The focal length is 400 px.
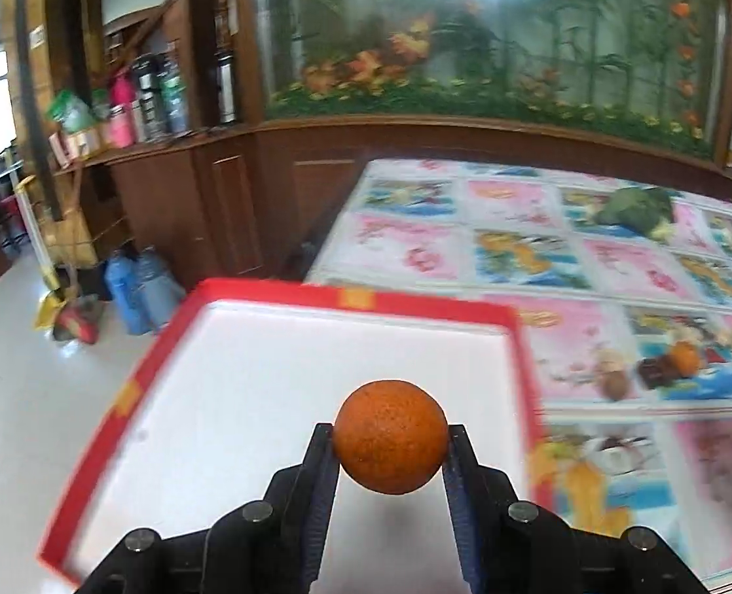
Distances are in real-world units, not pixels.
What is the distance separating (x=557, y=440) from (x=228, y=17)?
166.1 centimetres

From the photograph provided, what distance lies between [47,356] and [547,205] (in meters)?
2.102

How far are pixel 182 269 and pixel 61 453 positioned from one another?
2.949ft

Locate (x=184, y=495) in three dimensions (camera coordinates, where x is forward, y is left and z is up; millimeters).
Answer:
(197, 108, -112)

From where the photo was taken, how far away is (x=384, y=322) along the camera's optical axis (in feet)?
1.066

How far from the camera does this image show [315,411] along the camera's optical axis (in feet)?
0.827

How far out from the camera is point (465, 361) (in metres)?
0.291

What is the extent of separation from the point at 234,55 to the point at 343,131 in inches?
20.96

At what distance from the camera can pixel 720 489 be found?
0.567 feet

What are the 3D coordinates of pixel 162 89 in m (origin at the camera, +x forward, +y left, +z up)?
(1.388, 0.866, 0.887)

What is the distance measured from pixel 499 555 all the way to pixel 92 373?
1.805 m

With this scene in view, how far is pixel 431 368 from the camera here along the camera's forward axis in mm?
285

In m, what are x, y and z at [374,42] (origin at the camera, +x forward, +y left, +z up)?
(1.178, -0.017, 0.867)

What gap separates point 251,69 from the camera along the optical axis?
4.100 ft

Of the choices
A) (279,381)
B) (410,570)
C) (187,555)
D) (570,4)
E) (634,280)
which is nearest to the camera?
(187,555)

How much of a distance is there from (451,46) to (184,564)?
1466 millimetres

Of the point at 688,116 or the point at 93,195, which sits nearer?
the point at 688,116

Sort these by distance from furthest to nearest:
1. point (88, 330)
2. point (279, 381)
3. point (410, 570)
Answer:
1. point (88, 330)
2. point (279, 381)
3. point (410, 570)

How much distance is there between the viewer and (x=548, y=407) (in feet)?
0.841

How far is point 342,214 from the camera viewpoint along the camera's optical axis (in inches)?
19.95

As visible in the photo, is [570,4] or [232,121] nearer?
[570,4]

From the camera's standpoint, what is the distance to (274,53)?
4.154 feet

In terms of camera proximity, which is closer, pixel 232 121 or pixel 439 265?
pixel 439 265
